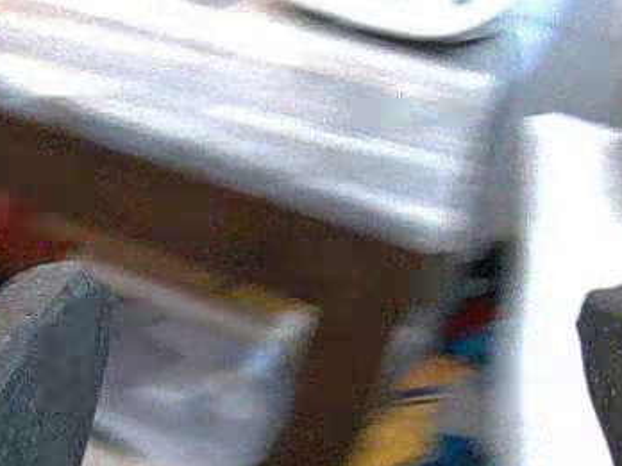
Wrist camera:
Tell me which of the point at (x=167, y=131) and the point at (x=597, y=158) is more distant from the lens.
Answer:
the point at (x=597, y=158)
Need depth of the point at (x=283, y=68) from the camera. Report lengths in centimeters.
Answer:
55.7 centimeters
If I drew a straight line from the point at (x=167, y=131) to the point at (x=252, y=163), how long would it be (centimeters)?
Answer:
5.2 centimeters
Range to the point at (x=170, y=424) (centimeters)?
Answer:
84.2 centimeters
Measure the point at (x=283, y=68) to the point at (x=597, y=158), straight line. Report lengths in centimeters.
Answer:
24.7 centimeters
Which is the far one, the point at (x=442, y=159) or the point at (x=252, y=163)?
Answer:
the point at (x=442, y=159)
